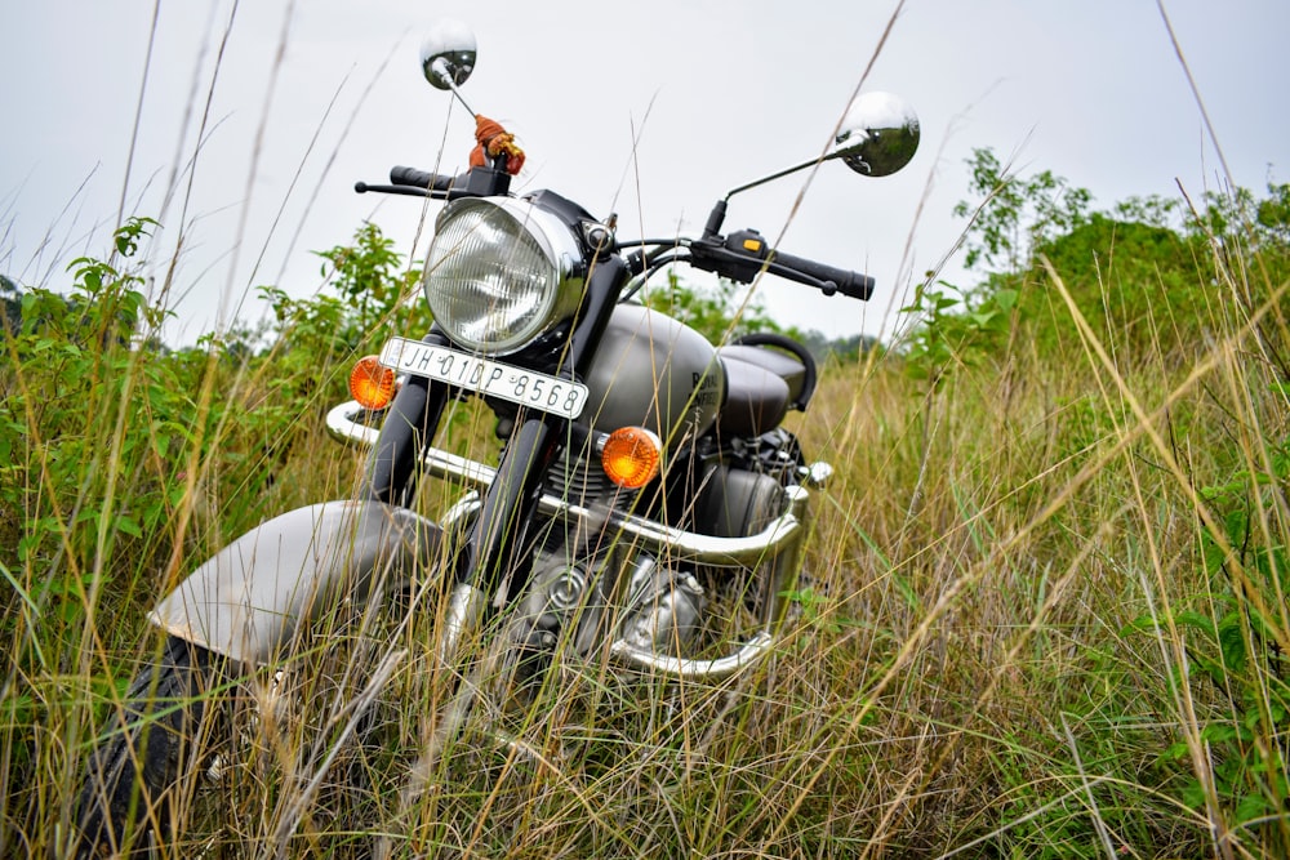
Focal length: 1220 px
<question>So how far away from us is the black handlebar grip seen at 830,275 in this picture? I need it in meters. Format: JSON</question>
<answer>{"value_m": 1.430}</answer>
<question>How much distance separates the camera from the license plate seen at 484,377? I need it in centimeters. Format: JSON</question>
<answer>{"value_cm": 133.9}</answer>
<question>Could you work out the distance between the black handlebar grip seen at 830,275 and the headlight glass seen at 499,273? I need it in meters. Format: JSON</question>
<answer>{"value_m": 0.388}</answer>
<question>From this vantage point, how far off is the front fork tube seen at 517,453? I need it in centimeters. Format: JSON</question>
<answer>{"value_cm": 132.0}</answer>
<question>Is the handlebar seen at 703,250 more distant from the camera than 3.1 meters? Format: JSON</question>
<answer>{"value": false}</answer>
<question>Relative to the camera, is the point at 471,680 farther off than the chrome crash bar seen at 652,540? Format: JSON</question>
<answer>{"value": false}</answer>
